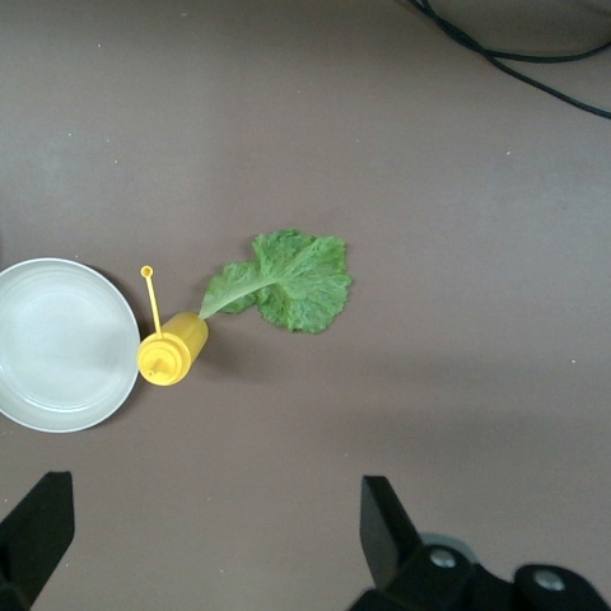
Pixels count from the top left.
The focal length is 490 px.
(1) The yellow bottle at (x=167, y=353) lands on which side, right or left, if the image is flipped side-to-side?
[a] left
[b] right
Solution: b
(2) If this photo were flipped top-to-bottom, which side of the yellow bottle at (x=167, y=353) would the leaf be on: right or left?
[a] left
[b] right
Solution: b
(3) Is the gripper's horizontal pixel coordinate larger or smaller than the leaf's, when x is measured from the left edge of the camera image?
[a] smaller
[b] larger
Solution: a
